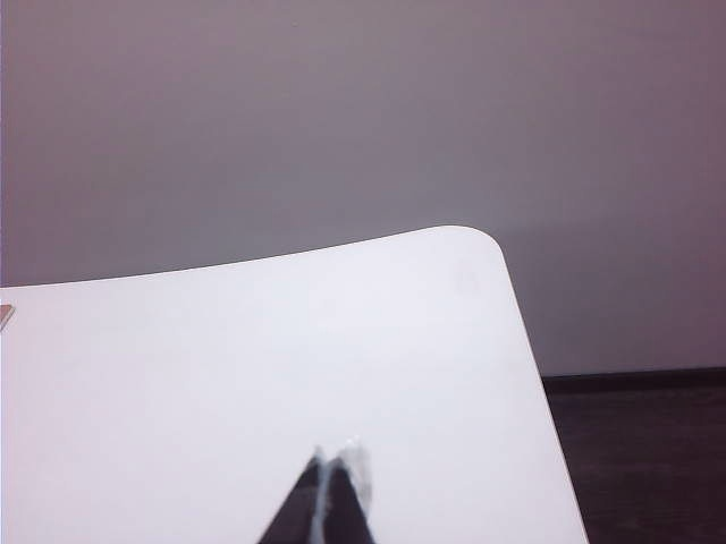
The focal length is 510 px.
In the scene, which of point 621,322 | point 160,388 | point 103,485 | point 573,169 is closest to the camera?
point 103,485

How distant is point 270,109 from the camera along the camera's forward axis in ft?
2.440

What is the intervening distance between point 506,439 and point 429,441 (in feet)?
0.149

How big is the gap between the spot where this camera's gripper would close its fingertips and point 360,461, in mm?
229

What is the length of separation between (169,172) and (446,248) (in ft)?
1.784

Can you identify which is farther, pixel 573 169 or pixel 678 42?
pixel 573 169

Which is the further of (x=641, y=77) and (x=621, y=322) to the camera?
(x=621, y=322)

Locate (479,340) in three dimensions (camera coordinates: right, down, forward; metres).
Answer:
(0.079, 0.051, 0.371)

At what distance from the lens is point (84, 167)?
82.1 centimetres

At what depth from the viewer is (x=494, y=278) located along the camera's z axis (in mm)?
421

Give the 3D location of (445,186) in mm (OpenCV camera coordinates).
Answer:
(119, -132, 808)

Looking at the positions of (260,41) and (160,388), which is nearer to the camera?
(160,388)

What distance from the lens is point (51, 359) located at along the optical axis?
42.6cm

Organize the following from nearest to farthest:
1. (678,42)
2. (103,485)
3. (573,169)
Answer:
(103,485) → (678,42) → (573,169)

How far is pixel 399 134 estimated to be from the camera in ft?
2.484

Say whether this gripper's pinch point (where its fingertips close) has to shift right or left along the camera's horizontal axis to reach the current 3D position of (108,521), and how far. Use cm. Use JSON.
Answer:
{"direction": "left", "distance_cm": 14.4}

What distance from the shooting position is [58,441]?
35.7cm

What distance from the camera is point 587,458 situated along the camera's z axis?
3.351ft

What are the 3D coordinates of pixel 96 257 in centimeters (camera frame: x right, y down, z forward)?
(-49.6, -2.3, 94.4)

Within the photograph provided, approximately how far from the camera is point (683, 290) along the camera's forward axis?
2.976 ft

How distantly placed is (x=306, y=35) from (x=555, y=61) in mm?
326

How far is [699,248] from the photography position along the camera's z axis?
2.791 ft

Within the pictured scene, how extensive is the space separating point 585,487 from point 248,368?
2.779ft

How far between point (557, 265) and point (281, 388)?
660 mm

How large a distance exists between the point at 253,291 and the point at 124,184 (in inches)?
19.99

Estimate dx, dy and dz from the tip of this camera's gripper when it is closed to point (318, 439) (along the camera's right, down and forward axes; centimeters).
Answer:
(-2.4, 7.0, 23.2)

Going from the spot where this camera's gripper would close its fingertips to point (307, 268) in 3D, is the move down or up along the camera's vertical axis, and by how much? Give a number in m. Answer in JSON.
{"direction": "up", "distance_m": 0.039}
